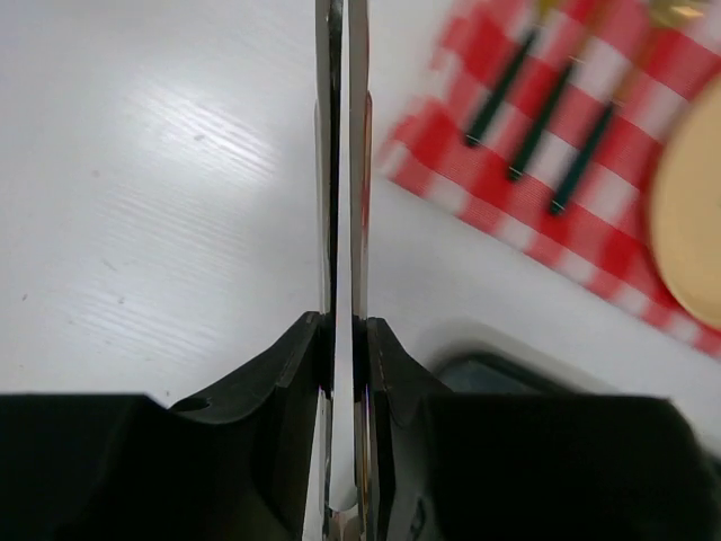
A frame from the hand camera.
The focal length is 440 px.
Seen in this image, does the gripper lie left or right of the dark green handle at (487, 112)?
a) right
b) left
b
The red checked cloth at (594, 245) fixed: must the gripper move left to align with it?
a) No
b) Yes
a
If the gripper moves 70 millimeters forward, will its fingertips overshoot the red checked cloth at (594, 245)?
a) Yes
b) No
b
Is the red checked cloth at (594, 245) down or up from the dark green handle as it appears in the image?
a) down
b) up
a
